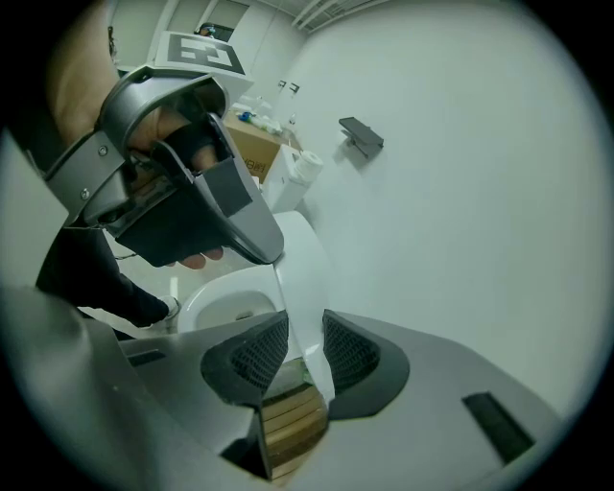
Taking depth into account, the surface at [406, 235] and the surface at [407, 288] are 192 millimeters apart.
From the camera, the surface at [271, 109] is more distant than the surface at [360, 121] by 1202 millimeters.
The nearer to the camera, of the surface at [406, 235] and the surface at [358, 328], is the surface at [358, 328].
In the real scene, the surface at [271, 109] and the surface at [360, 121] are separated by 2104 millimeters, point to point.
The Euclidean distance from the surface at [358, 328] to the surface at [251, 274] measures 534 millimeters.
